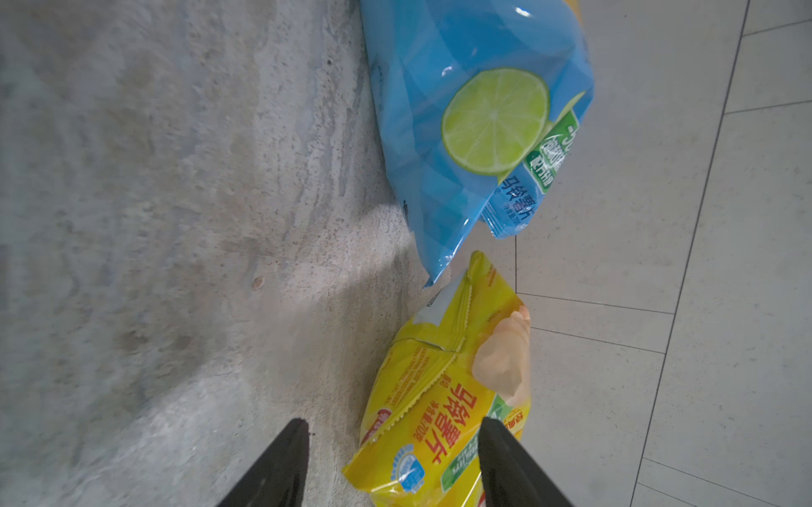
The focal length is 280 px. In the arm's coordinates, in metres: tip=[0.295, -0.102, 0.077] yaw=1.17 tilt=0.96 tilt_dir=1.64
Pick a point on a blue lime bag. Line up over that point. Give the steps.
Blue lime bag: pixel (480, 72)
Where the gripper would land: (288, 372)
Offset right in the picture ≈ 0.057 m
Offset up in the picture ≈ 0.129 m
Picture right, in the arm's axes = (cos(yaw), sin(yaw)) = (cos(1.17), sin(1.17)) = (0.390, 0.921)
Picture up, in the arm's axes = (-sin(yaw), cos(yaw)) = (-0.921, 0.390)
Move = offset right · picture right + offset up · picture up = 0.057 · (0.390, 0.921) + 0.129 · (-0.921, 0.390) = (-0.097, 0.103) m
New position = tip + move = (0.295, -0.102) + (-0.097, 0.103) = (0.198, 0.001) m
Distance to move = √((-0.097)² + 0.103²) = 0.141 m
Lined up already (within 0.02 m)? 0.141 ≥ 0.02, so no
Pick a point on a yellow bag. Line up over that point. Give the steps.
Yellow bag: pixel (415, 462)
Where the gripper would land: (288, 372)
Offset right in the picture ≈ 0.016 m
Offset up in the picture ≈ -0.022 m
Picture right, in the arm's axes = (cos(yaw), sin(yaw)) = (cos(1.17), sin(1.17)) = (0.390, 0.921)
Picture up, in the arm's axes = (-sin(yaw), cos(yaw)) = (-0.921, 0.390)
Move = offset right · picture right + offset up · picture up = 0.016 · (0.390, 0.921) + (-0.022) · (-0.921, 0.390) = (0.027, 0.006) m
New position = tip + move = (0.295, -0.102) + (0.027, 0.006) = (0.322, -0.096) m
Distance to move = √(0.027² + 0.006²) = 0.028 m
Lined up already (within 0.02 m)? 0.028 ≥ 0.02, so no
